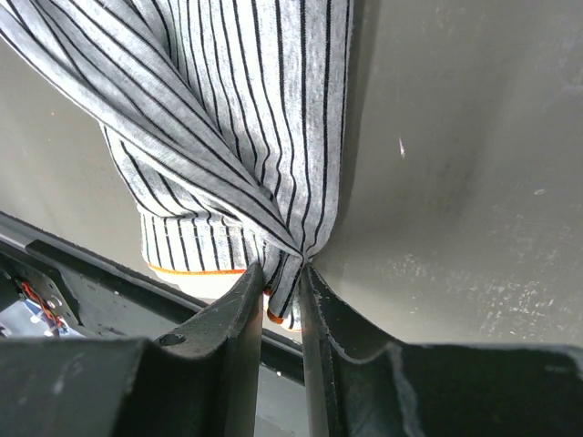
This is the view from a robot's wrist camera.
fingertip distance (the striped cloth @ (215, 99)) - 7 centimetres.
